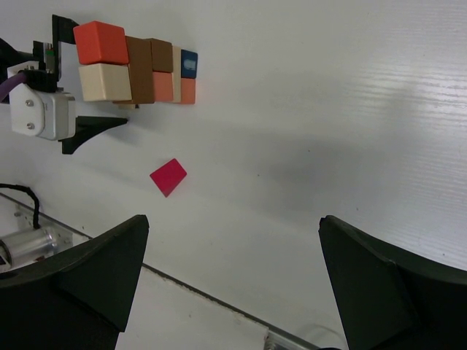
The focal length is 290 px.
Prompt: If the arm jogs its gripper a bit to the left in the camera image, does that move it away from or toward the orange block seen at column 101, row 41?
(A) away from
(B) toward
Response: B

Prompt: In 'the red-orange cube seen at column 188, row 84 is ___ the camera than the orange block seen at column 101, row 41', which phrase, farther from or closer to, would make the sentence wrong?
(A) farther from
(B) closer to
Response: B

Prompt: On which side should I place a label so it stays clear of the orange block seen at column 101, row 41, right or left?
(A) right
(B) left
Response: A

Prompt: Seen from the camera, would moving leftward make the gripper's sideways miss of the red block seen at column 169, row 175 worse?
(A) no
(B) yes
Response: A

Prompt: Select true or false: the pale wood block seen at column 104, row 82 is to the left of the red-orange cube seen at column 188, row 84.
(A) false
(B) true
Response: B

